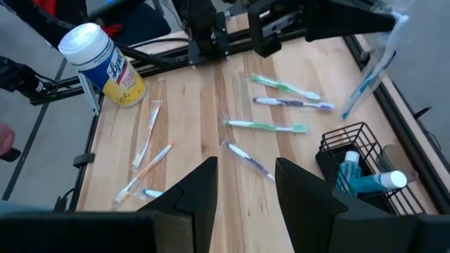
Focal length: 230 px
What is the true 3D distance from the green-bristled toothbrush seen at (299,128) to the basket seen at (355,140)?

Around 11.2 centimeters.

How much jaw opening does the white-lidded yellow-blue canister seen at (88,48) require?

10.4 centimeters wide.

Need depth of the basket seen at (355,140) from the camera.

Approximately 43.2 centimeters.

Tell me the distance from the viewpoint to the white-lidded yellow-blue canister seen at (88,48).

Depth: 50.9 centimeters.

